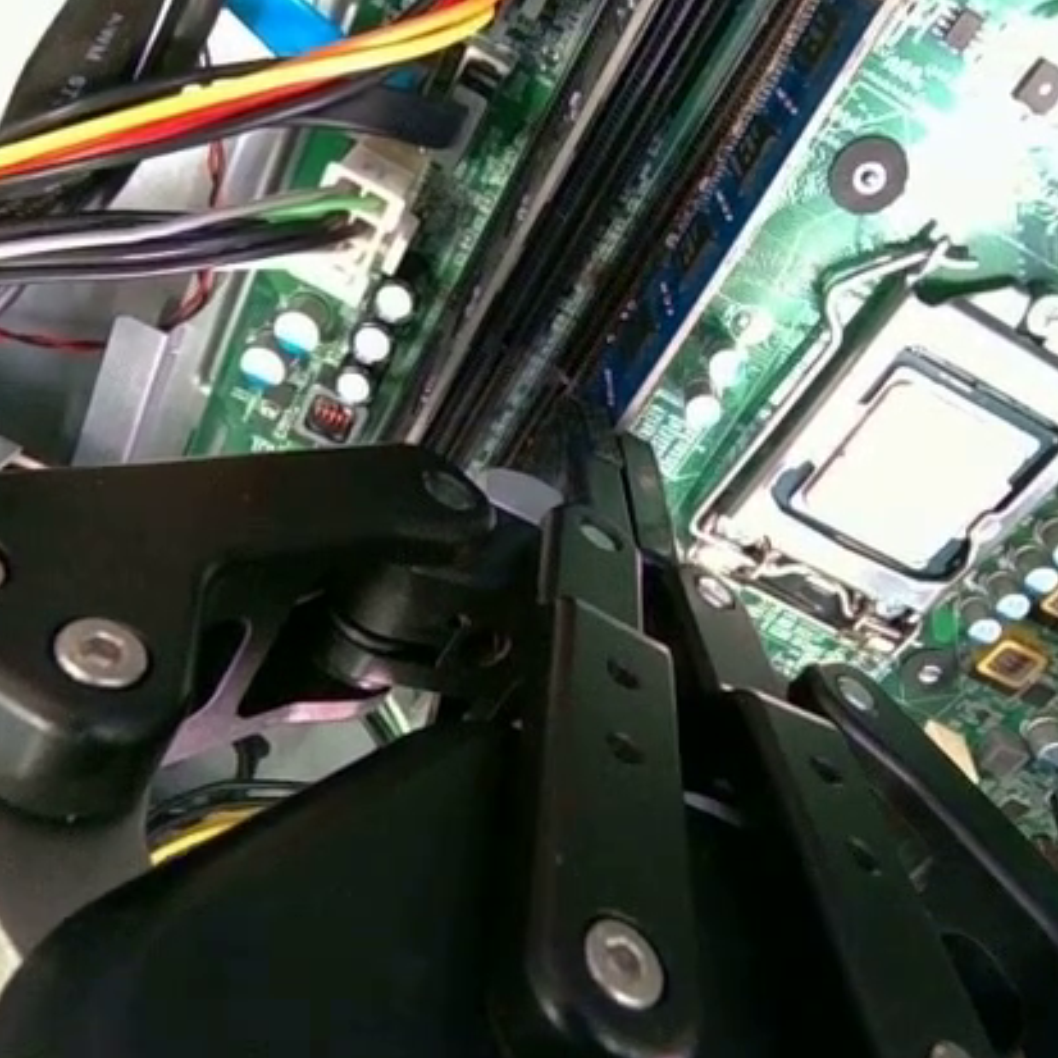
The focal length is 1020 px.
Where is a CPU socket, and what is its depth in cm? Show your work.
Position in the image: (938, 421)
Endpoints: (766, 590), (1023, 333)
Span in the image = √((1023 - 766)² + (590 - 333)²) = 363 px
Physical span ≈ 6.6 cm
Depth = focal length · physical span / span in the image = 1020 · 6.6 / 363 = 18.5 cm
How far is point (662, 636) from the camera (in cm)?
12.5
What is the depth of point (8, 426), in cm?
21.5
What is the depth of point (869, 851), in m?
0.086
